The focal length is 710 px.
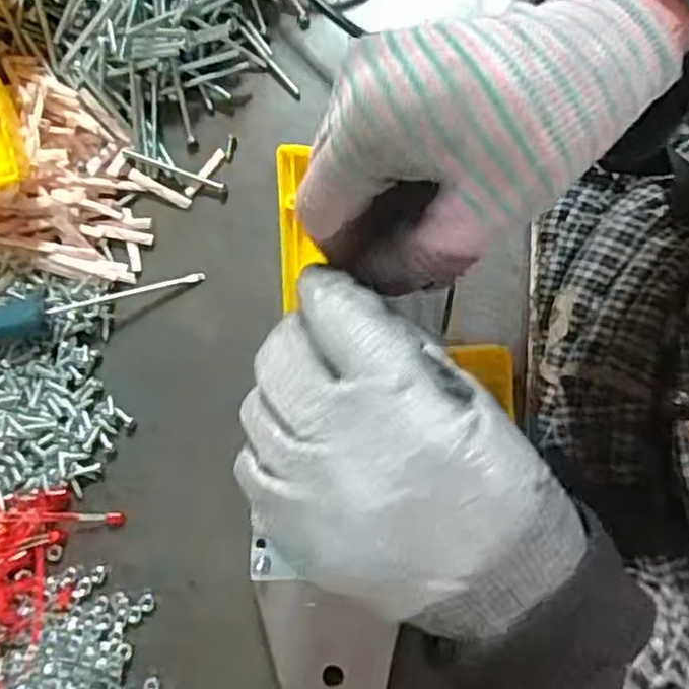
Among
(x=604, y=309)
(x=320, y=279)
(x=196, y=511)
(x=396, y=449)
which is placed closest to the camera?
(x=396, y=449)

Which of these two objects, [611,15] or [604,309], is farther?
[604,309]

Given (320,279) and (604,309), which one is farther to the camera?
(604,309)

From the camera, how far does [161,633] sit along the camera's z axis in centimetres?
35.0

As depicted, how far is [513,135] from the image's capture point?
20.0 centimetres

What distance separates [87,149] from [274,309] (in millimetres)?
132

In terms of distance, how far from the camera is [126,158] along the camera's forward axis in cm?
37.4

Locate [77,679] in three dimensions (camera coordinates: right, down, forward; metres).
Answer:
(-0.119, 0.148, 0.346)

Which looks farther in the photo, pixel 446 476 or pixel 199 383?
pixel 199 383

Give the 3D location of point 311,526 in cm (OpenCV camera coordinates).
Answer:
(-0.9, 4.9, 20.6)

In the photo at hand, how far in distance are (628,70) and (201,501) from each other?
0.878ft

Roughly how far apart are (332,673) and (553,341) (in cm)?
24.7

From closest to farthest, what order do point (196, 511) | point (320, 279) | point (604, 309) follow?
point (320, 279)
point (196, 511)
point (604, 309)

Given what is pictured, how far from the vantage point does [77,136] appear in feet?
1.194

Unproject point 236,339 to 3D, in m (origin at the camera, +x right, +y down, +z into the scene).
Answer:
(-0.053, -0.004, 0.357)

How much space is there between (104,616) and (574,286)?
32.8 centimetres

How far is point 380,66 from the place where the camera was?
7.94 inches

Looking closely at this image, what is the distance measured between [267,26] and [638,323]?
27.1 centimetres

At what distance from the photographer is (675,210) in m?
0.440

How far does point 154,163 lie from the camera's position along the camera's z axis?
0.371 m

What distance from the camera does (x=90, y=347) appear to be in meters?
0.369

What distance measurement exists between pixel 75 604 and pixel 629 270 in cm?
35.4

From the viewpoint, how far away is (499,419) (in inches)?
8.74
